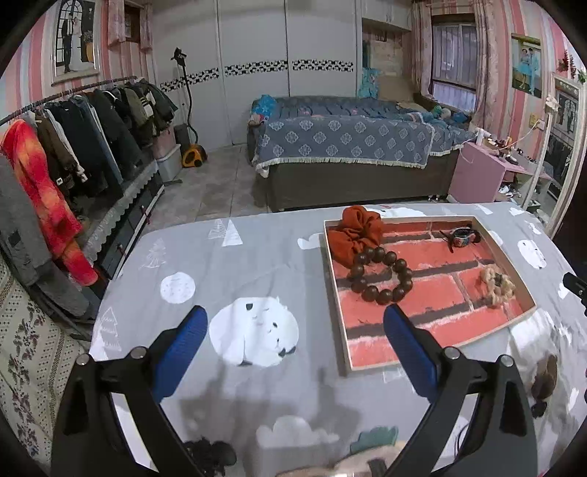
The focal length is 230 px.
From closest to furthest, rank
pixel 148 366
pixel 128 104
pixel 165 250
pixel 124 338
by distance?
pixel 148 366, pixel 124 338, pixel 165 250, pixel 128 104

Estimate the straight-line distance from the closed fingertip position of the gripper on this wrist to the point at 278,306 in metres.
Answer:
0.161

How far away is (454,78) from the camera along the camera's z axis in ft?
6.305

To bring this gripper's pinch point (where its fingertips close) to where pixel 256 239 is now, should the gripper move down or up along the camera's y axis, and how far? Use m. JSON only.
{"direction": "up", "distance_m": 0.037}

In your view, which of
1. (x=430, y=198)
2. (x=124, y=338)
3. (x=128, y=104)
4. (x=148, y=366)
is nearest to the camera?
(x=148, y=366)

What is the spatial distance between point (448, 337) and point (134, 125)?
84.76 inches

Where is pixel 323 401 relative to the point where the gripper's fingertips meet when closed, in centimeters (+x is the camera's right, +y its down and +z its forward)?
(3.0, 13.3, 6.1)

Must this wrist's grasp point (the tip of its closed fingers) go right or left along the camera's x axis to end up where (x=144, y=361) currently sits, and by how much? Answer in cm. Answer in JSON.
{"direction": "left", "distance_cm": 5.3}

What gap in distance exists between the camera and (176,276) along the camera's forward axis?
319 mm

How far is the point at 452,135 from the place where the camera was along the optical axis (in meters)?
1.375

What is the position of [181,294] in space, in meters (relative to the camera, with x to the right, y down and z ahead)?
(-0.164, 0.078, 0.294)

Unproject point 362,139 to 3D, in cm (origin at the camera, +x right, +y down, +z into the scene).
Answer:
(46.3, -68.1, 137.1)

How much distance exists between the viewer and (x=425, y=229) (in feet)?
1.244

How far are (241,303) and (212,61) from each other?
134.40 inches

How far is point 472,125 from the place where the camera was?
1614mm

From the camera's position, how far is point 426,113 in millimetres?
2143

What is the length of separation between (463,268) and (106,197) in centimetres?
187.0

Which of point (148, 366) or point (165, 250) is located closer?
point (148, 366)

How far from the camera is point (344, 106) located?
2.591 metres

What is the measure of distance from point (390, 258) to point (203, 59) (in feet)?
11.382

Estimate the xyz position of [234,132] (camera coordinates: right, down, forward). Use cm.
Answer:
(-88.3, -161.6, 302.3)

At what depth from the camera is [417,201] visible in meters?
1.815

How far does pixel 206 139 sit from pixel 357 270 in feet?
11.231

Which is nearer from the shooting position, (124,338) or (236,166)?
(124,338)

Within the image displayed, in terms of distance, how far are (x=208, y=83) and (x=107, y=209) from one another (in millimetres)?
2354

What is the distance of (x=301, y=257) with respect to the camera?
13.74 inches

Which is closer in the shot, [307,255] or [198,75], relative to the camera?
[307,255]
